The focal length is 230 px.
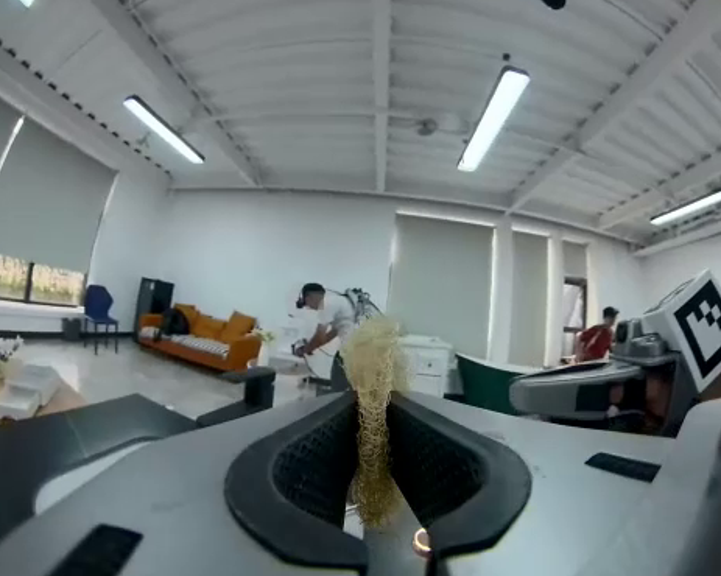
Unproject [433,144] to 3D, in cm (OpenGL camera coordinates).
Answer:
(79.0, 156.1, -223.8)

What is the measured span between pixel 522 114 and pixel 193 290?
15.287 ft

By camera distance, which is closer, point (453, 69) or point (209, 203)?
point (453, 69)

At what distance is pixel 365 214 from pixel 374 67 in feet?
6.79

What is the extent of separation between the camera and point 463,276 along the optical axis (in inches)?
125.26

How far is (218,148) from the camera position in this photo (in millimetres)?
2349

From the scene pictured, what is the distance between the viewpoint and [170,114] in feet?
5.98

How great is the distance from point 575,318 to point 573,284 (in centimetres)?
58.2

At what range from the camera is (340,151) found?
259.4 centimetres

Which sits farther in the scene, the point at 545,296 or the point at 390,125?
the point at 545,296

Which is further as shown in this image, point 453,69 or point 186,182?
point 186,182

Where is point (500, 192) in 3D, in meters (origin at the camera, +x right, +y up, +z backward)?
(2.004, 1.360, -2.919)

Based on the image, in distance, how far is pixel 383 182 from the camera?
2876mm

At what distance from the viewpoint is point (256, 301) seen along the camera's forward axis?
3.18m

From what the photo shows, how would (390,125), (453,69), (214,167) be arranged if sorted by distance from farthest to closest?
(214,167), (390,125), (453,69)

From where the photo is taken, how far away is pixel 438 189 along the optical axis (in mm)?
3011

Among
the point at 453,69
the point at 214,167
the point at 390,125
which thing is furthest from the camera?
the point at 214,167

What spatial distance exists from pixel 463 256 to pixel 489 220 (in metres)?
0.74

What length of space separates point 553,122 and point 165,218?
5.55 metres

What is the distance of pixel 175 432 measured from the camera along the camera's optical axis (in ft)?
1.29

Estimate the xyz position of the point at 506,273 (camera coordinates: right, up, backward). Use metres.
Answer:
(2.145, 0.202, -3.124)

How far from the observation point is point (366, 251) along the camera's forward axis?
3.21 meters

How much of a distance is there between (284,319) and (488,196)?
326.4 centimetres
